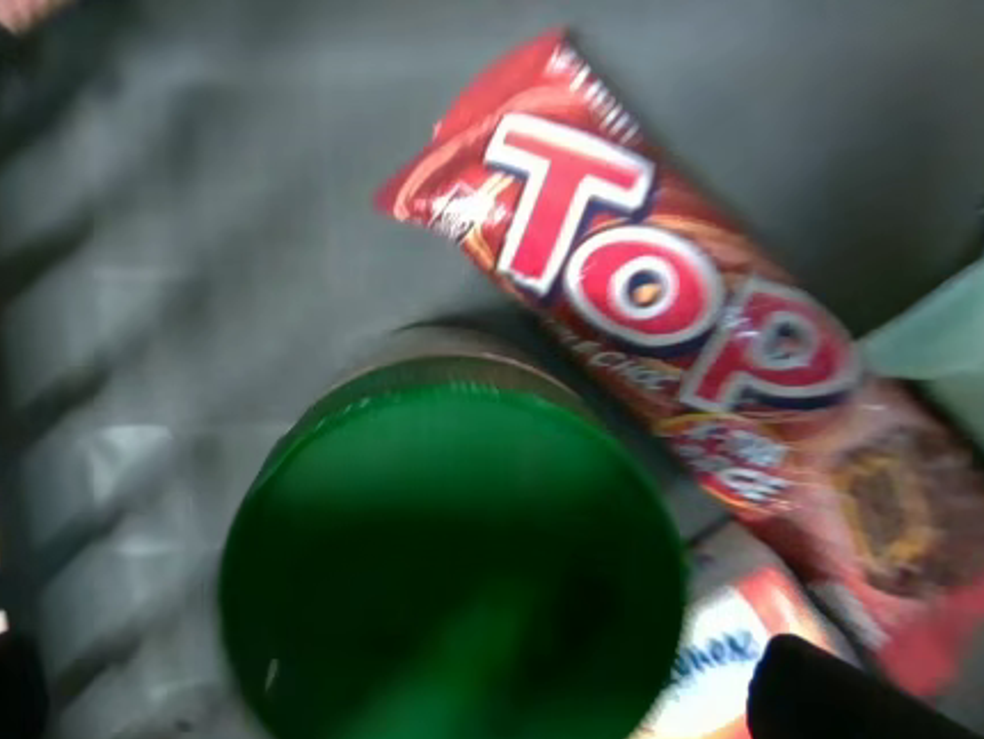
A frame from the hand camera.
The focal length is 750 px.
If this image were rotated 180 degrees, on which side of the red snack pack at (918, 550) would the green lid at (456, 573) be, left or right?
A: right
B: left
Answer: A: right
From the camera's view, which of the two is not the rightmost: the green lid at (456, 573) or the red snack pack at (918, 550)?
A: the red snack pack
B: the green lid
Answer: B: the green lid
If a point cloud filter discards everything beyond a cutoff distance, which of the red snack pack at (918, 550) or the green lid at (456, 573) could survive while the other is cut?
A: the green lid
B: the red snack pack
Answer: A: the green lid
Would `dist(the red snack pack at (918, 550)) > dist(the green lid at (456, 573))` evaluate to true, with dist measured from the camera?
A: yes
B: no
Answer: A: yes
